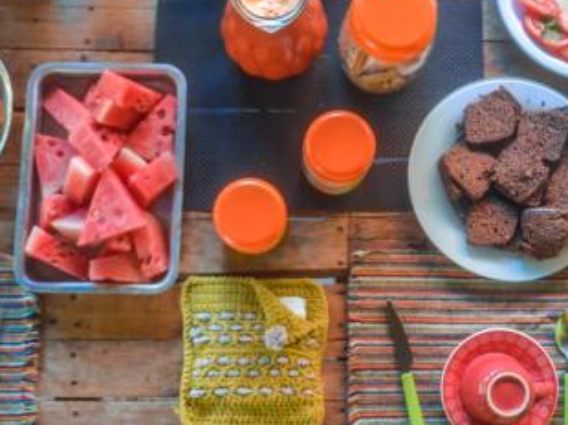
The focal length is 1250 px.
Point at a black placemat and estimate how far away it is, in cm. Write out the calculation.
Pixel: (292, 105)
Edge pixels: (189, 108), (482, 72)
Apparent span = √((482 − 189)² + (108 − 72)²) = 295 px
True span ≈ 37.0 cm
Distance = focal length × true span ÷ apparent span = 1250 × 37.0 ÷ 295 = 156.8 cm
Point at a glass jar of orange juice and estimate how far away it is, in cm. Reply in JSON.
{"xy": [272, 11], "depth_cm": 141.6}
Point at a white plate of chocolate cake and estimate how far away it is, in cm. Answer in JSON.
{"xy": [510, 180], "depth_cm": 148.7}
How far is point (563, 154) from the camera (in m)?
1.521
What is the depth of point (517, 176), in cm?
148.7
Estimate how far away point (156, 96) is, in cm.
150.9
